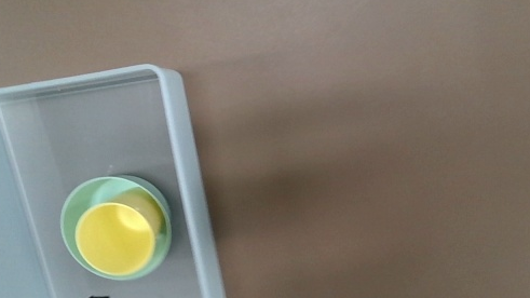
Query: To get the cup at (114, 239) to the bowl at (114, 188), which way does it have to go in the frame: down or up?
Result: up
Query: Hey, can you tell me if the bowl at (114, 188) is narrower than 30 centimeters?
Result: yes
